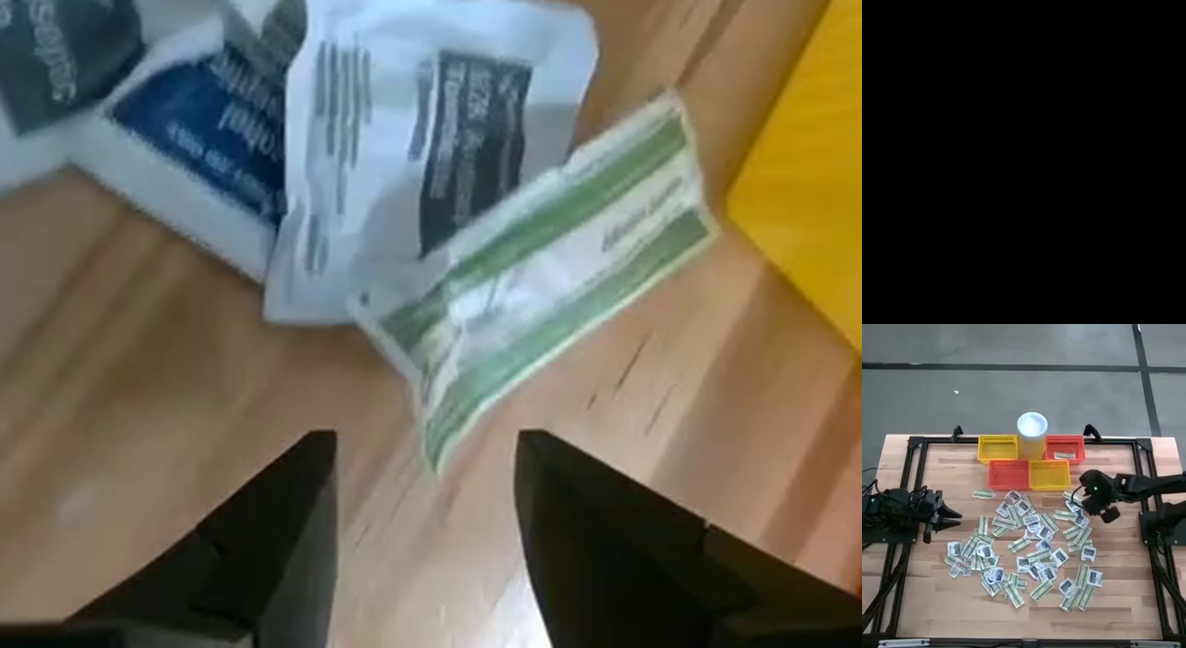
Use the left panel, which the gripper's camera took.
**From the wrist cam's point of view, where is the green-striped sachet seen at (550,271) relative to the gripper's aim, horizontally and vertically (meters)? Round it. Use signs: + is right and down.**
(+0.02, -0.02)

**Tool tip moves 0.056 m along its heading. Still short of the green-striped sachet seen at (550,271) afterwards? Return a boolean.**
false

